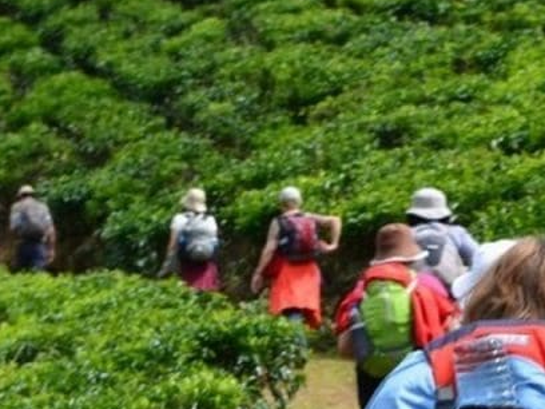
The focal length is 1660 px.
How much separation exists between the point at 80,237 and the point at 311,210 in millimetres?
4900

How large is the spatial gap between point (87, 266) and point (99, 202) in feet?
2.93

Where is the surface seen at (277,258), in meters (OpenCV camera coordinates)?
(0.04, 0.41, 12.71)

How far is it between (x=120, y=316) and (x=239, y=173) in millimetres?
7668

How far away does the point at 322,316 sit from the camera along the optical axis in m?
15.3

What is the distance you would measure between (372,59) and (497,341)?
62.3ft

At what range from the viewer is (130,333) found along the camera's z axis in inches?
430

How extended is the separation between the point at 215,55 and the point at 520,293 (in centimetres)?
2084

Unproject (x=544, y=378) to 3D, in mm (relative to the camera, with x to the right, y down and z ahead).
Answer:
(624, 400, 3781)

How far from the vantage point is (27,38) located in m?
27.9

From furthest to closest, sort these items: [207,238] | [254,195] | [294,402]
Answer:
[254,195], [207,238], [294,402]

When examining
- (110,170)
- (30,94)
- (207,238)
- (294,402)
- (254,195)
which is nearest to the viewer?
(294,402)

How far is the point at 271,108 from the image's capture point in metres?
22.1

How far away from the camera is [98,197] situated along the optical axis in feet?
68.7

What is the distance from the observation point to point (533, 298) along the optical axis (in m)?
4.05

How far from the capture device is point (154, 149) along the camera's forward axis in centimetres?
2191

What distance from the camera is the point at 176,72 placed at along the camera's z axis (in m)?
24.4

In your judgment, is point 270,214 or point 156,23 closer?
point 270,214

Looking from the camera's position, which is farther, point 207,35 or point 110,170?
point 207,35

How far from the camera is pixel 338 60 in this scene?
74.8 feet

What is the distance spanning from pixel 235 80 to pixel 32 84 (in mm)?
4195

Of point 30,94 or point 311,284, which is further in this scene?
point 30,94

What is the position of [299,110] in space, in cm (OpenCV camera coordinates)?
(36, -124, 2180)
